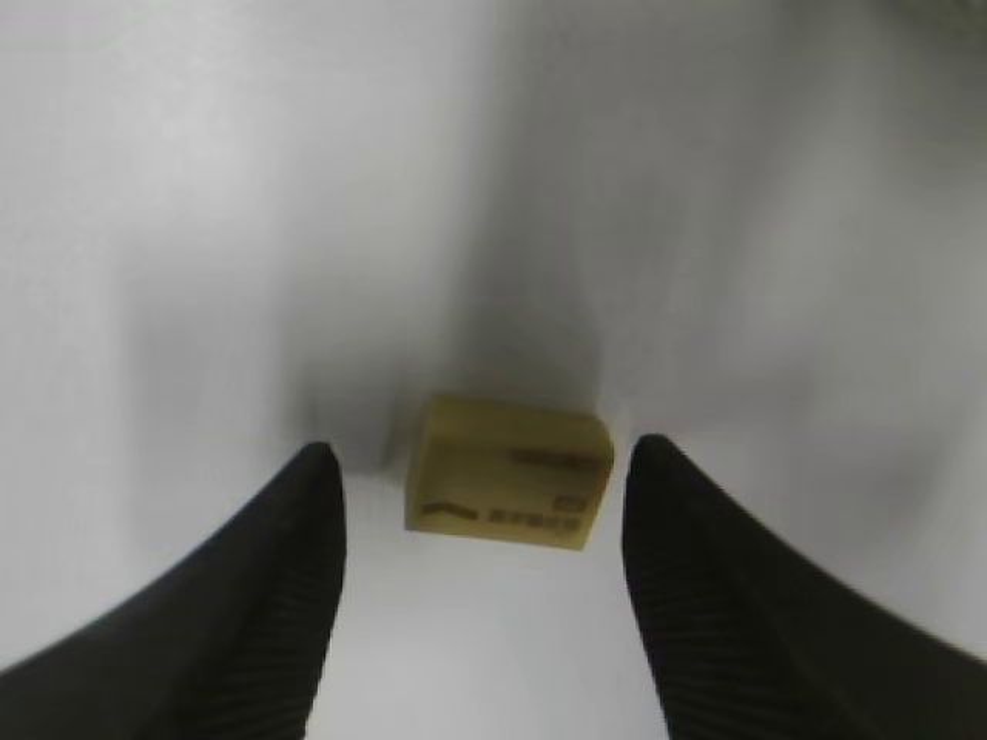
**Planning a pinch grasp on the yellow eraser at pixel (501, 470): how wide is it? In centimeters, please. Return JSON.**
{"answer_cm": 2.3}

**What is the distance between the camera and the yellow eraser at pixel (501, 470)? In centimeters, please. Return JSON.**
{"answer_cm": 12.1}

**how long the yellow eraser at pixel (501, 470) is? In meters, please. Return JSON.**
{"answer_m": 0.032}

